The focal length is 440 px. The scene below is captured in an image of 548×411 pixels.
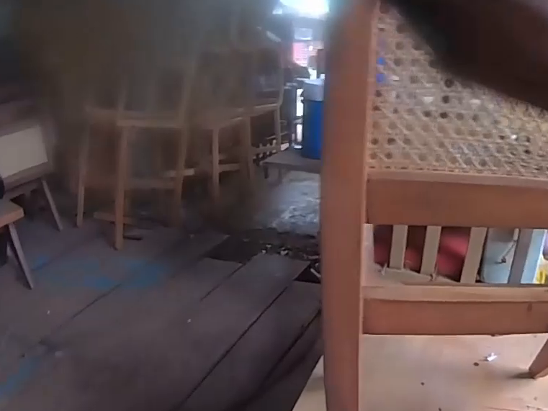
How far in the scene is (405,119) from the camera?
349 mm

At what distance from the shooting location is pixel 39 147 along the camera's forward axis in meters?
2.591

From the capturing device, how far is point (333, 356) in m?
0.343

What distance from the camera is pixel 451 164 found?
358 mm

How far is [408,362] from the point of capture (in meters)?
0.974
